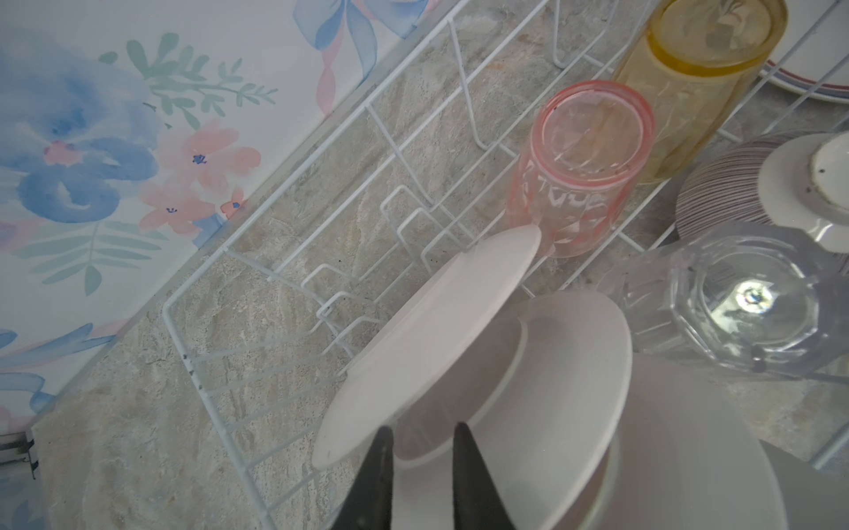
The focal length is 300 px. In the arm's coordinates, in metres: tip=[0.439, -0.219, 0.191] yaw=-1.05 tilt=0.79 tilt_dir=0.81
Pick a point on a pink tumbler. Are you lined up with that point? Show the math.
Pink tumbler: at (585, 153)
Spot straight below the gripper: (471, 394)
Gap right in the picture ≈ 0.083 m
Gap up in the picture ≈ 0.131 m
Picture right, in the arm's axes = (cos(yaw), sin(yaw)) = (cos(-1.05), sin(-1.05)) = (0.498, -0.867)
Picture up, in the arm's axes = (-sin(yaw), cos(yaw)) = (0.867, 0.498)
Move = gap right × picture right + gap up × picture up = 0.083 × (0.498, -0.867) + 0.131 × (0.867, 0.498) = (0.155, -0.007) m
New position = tip + move = (0.439, -0.219) + (0.155, -0.007) = (0.594, -0.226) m
Distance to move = √(0.155² + (-0.007)²) = 0.155 m
Lined up (within 0.02 m)? 0.155 ≥ 0.02, so no
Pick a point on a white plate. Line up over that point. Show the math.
White plate: at (697, 477)
Spot straight below the gripper: (471, 394)
Gap right in the picture ≈ 0.089 m
Gap up in the picture ≈ -0.013 m
Picture right, in the arm's axes = (cos(yaw), sin(yaw)) = (cos(-1.05), sin(-1.05)) = (0.498, -0.867)
Picture up, in the arm's axes = (-sin(yaw), cos(yaw)) = (0.867, 0.498)
Move = gap right × picture right + gap up × picture up = 0.089 × (0.498, -0.867) + (-0.013) × (0.867, 0.498) = (0.033, -0.084) m
New position = tip + move = (0.439, -0.219) + (0.033, -0.084) = (0.472, -0.303) m
Distance to move = √(0.033² + (-0.084)²) = 0.090 m
Lined up before the move (within 0.02 m)? 0.090 ≥ 0.02, so no
